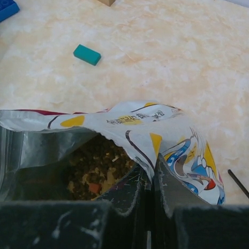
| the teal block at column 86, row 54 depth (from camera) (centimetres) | 48.7 |
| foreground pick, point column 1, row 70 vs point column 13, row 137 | point column 13, row 137 |
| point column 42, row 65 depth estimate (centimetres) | 49.5 |
